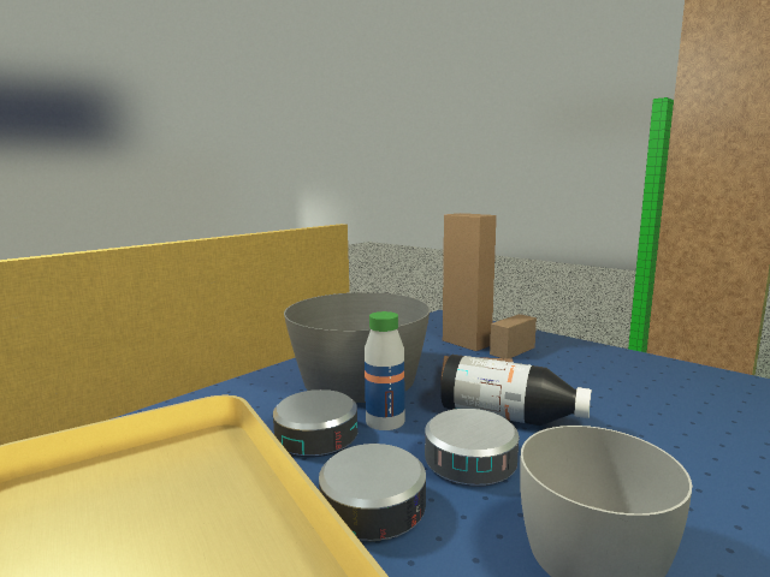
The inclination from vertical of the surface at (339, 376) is 13°.
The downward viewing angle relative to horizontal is 13°.
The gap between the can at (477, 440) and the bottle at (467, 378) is 29 millimetres.
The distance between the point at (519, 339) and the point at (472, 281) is 109 millimetres.
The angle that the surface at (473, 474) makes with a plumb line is 0°.
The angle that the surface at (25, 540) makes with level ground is 0°.
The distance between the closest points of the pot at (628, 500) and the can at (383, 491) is 72 millimetres.
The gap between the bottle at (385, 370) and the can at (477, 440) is 50 millimetres.
